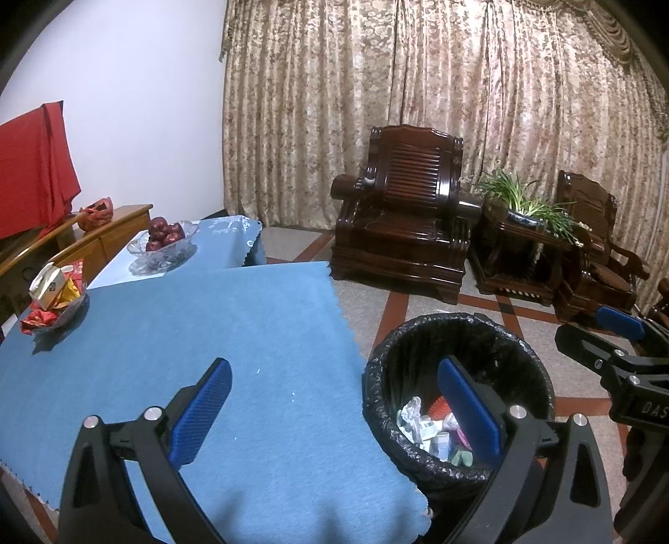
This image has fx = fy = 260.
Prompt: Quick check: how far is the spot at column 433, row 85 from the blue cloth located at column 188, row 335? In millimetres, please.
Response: 2189 mm

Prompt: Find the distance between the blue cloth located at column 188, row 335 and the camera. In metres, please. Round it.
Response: 0.46 m

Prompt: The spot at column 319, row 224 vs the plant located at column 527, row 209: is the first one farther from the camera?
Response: yep

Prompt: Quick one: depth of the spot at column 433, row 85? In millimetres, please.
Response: 1433 mm

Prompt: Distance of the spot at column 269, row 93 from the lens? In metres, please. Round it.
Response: 1.82 m

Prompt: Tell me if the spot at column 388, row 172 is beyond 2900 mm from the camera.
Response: nope

